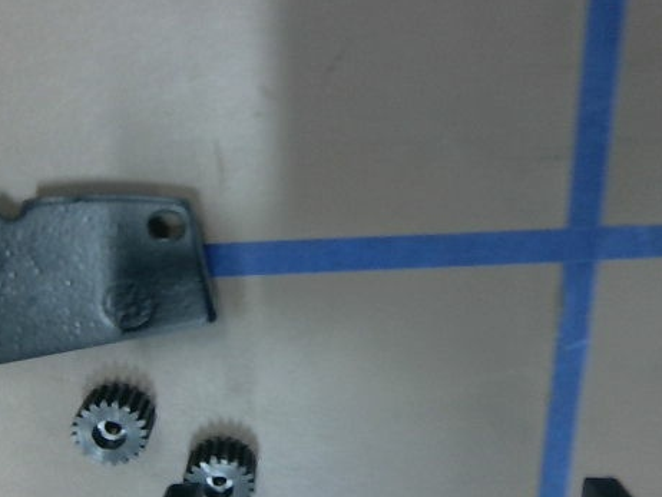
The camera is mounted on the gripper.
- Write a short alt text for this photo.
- Small metal gears and a dark plate-like part with a hole rest on a pale surface marked with blue tape.
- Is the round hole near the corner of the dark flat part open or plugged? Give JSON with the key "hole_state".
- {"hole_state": "open"}
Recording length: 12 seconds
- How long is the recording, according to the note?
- 12 seconds
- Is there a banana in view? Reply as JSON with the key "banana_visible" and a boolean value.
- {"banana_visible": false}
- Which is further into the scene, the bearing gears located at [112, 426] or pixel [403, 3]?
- The bearing gears located at [112, 426].
